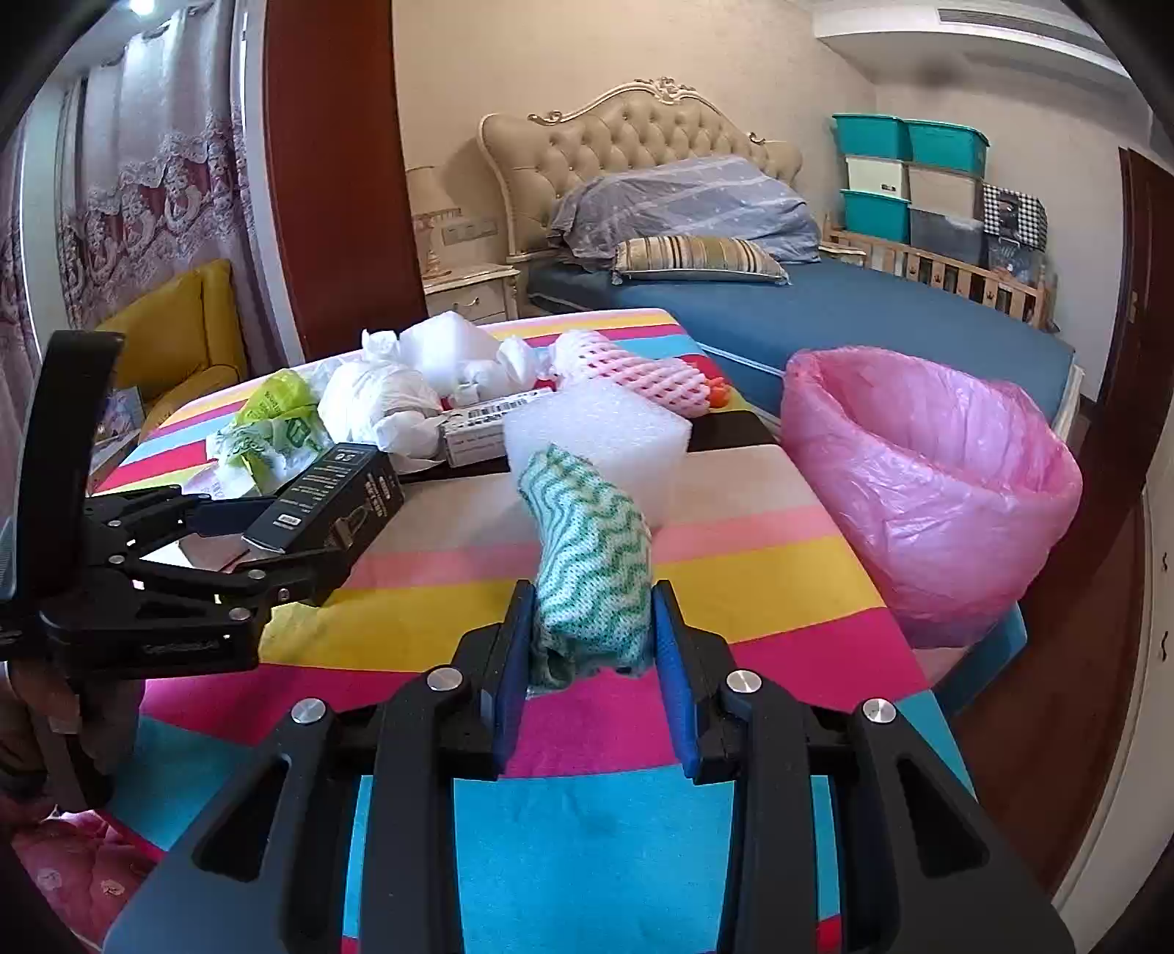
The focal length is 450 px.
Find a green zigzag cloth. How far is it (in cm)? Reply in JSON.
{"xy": [593, 614], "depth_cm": 10.1}
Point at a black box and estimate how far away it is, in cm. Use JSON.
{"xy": [340, 501], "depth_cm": 19.2}
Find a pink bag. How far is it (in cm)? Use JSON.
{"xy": [943, 475], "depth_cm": 17.5}
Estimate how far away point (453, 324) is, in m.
0.285
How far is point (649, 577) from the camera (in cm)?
11.4
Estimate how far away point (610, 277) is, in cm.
143.7
